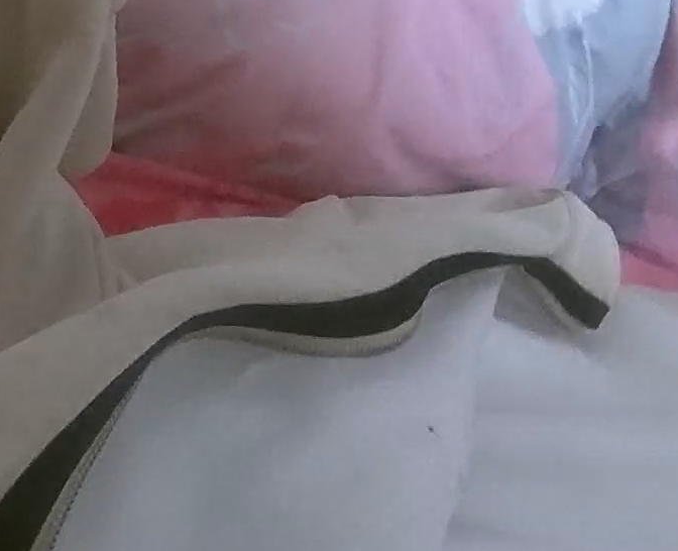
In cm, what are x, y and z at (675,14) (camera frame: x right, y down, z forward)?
(21.2, -17.8, 43.5)

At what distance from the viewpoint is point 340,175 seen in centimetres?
39.9

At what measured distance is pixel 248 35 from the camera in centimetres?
34.8

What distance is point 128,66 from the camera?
0.35 meters

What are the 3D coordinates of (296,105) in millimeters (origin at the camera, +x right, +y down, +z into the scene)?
(-21, -85, 369)

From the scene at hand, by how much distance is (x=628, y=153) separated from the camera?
0.51 metres

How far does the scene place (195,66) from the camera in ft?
1.15

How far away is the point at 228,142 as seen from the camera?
0.38 metres

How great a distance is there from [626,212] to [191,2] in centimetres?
35.6

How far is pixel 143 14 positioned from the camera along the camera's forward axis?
1.107 feet

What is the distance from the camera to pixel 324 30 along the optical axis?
35.9 centimetres

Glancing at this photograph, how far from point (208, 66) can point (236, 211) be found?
77 millimetres

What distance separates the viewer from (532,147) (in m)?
0.44

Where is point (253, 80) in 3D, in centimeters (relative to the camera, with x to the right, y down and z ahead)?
(-4.1, -9.6, 35.8)
